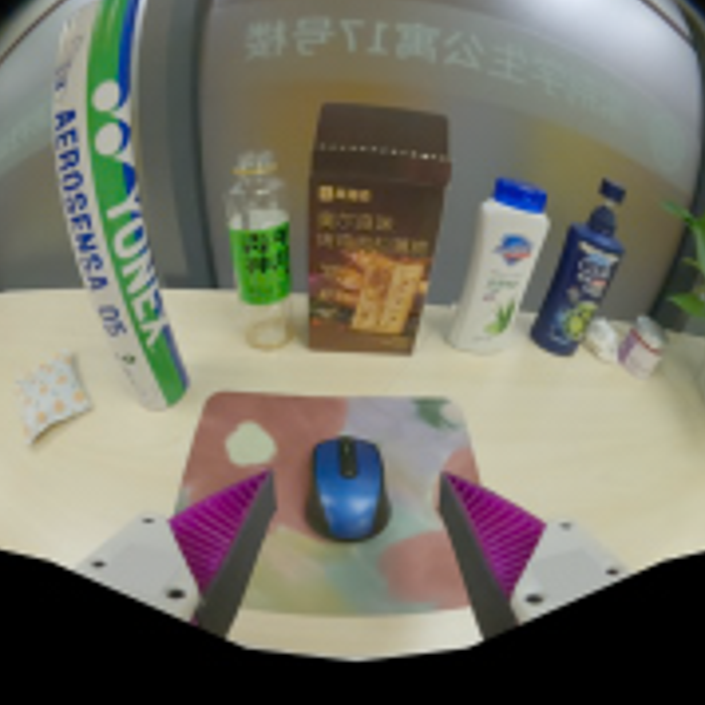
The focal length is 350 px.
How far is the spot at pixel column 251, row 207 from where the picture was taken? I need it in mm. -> 280 millimetres
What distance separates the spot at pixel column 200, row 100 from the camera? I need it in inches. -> 14.6 inches
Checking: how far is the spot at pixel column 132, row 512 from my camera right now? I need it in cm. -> 22.7 centimetres
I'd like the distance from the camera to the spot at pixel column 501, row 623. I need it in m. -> 0.062 metres
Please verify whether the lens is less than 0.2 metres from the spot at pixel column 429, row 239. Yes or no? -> no
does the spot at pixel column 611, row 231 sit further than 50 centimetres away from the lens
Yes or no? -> no
